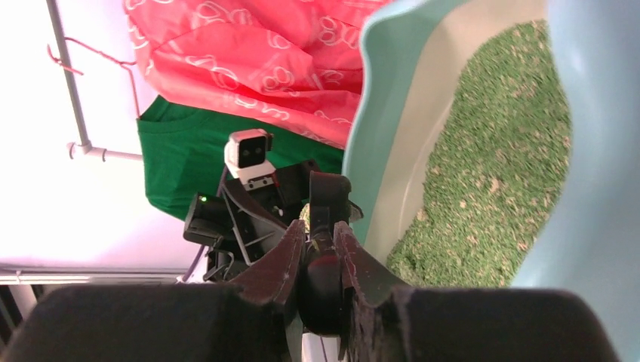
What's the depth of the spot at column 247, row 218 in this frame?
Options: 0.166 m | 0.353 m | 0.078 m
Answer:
0.353 m
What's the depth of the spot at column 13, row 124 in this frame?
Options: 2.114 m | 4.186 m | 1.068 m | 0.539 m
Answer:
0.539 m
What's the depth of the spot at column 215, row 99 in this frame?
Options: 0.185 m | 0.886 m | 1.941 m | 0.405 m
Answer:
0.405 m
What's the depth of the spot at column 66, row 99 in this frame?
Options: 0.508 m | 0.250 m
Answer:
0.508 m
